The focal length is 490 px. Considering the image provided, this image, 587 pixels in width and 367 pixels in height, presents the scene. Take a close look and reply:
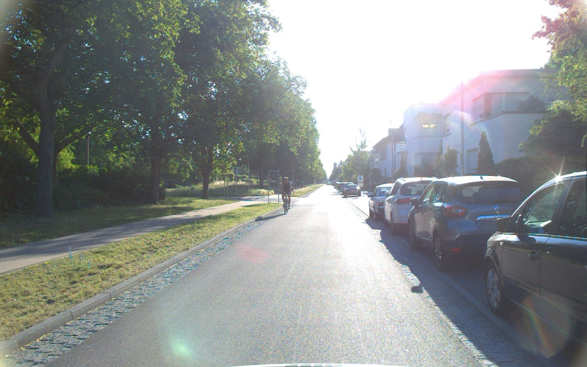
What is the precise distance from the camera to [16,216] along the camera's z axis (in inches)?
601

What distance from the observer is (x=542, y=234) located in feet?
15.0

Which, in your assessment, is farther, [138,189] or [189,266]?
[138,189]

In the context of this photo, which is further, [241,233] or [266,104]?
[266,104]

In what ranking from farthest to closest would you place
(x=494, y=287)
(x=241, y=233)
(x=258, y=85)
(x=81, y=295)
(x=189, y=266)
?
(x=258, y=85), (x=241, y=233), (x=189, y=266), (x=81, y=295), (x=494, y=287)

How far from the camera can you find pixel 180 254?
395 inches

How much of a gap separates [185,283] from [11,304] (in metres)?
2.32

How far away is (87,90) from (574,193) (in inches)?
806

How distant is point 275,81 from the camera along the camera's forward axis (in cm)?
3326

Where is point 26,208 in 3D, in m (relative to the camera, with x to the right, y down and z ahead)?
(-9.06, 0.90, 16.46)

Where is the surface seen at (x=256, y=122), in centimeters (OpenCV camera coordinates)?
(-271, -362, 3221)

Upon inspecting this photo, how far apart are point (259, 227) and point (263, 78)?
18.5 meters

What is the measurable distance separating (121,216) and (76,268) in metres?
9.38

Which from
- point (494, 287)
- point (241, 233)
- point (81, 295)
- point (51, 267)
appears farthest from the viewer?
point (241, 233)

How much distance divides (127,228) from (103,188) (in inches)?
433

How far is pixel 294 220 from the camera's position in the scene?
751 inches

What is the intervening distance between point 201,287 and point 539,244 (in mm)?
4601

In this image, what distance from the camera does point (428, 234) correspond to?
9.62 meters

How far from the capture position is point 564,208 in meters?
4.24

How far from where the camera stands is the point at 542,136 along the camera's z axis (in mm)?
18015

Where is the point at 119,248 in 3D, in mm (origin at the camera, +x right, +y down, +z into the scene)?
(-3790, 1365, 10455)

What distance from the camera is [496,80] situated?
29887 millimetres

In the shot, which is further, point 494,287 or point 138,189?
point 138,189
